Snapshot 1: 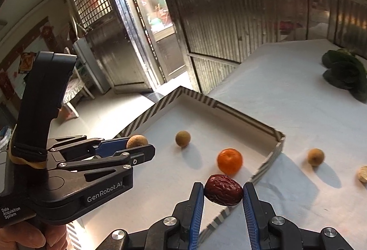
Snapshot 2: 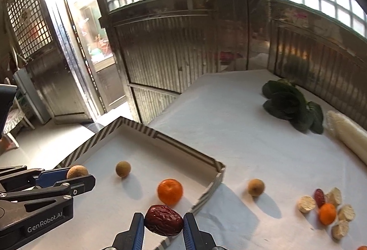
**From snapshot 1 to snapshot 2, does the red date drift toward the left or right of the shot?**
Left.

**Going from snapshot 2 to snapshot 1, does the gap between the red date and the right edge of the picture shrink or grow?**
Shrink.

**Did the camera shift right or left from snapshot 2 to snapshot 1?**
Left.

